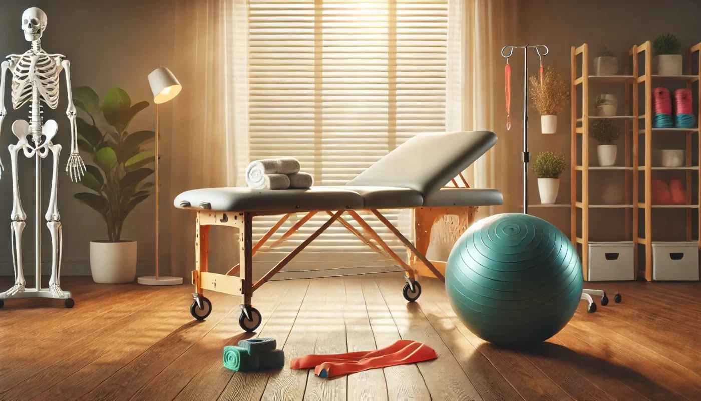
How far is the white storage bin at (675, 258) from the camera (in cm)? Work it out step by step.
Edge pixels: (652, 261), (698, 261)
Actual size ≈ 28.4 cm
Size in pixels = 698 - 652 = 46 px
Focal length ≈ 610 px
Distance from the camera = focal length · actual size / size in pixels = 610 · 28.4 / 46 = 376.6 cm
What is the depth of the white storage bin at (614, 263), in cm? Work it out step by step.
Edge pixels: (588, 261), (633, 261)
Actual size ≈ 27.7 cm
Size in pixels = 633 - 588 = 45 px
Distance from the camera = focal length · actual size / size in pixels = 610 · 27.7 / 45 = 375.5 cm
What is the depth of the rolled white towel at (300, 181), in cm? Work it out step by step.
Edge pixels: (289, 180), (313, 180)
Actual size ≈ 9.7 cm
Size in pixels = 313 - 289 = 24 px
Distance from the camera = focal length · actual size / size in pixels = 610 · 9.7 / 24 = 246.5 cm
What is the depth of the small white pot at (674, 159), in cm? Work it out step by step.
Edge pixels: (661, 157), (684, 157)
Actual size ≈ 14.4 cm
Size in pixels = 684 - 661 = 23 px
Distance from the camera = focal length · actual size / size in pixels = 610 · 14.4 / 23 = 381.9 cm
